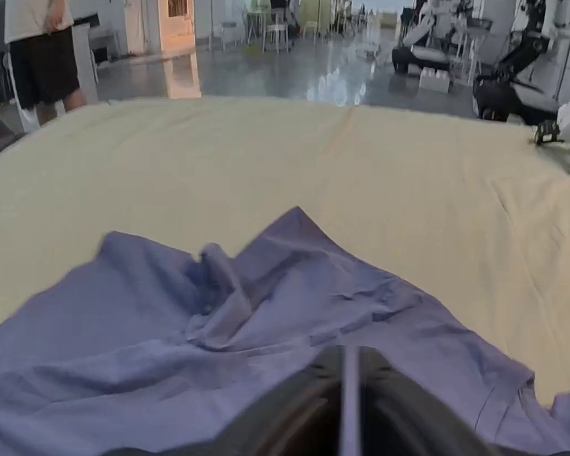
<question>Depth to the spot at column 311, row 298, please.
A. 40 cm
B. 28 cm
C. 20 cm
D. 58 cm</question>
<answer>B</answer>
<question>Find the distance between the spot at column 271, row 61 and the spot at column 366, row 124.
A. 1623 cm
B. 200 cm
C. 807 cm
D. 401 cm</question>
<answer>D</answer>
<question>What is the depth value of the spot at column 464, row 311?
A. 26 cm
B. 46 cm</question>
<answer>A</answer>
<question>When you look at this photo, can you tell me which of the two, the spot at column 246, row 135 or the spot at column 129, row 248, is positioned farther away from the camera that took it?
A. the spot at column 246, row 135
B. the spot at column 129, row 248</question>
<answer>A</answer>
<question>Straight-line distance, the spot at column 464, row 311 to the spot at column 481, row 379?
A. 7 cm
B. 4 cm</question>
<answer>A</answer>
